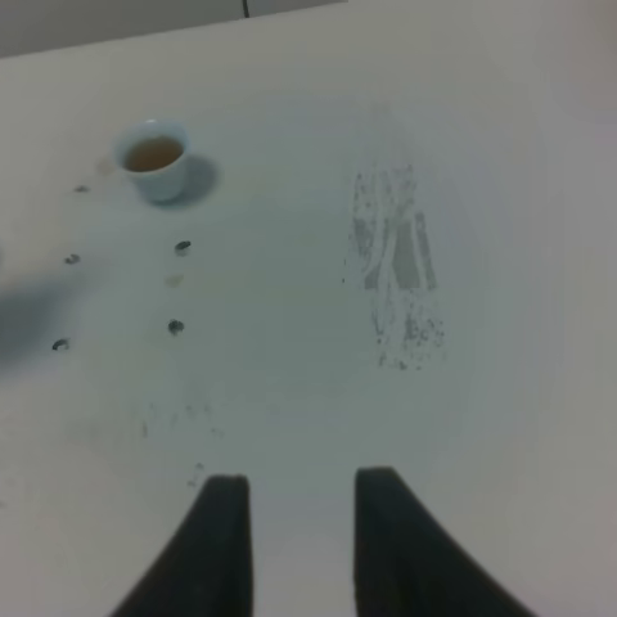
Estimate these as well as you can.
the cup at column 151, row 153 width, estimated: 50 mm
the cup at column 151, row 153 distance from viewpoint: 537 mm
